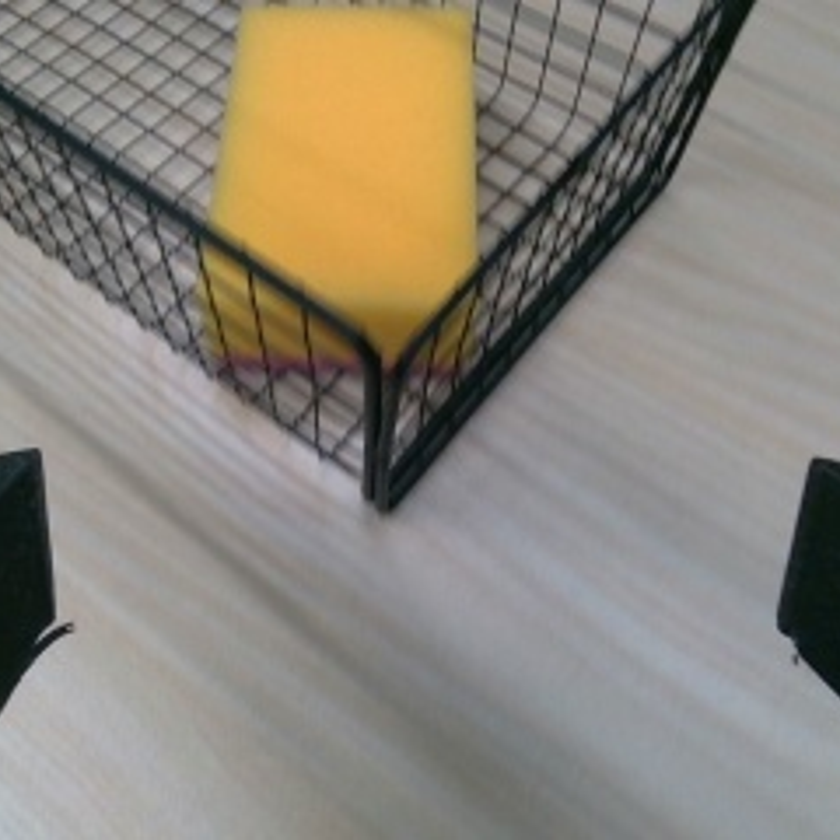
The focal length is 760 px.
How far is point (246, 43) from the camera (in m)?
0.222
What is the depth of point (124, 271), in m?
0.225
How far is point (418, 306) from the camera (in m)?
0.182
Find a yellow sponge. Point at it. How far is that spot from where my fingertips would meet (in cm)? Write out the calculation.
Where the fingertips would meet: pixel (398, 463), depth ≈ 11.2 cm
Yellow sponge: pixel (351, 166), depth ≈ 20.0 cm
Ahead = object depth − fingertip depth = 20.0 − 11.2 = 8.8 cm
Right of the fingertips ≈ -0.5 cm
Down from the fingertips ≈ -7.3 cm
Straight-line distance = √(ahead² + right² + down²) = √(8.8² + (-0.5)² + (-7.3)²) = 11.4 cm
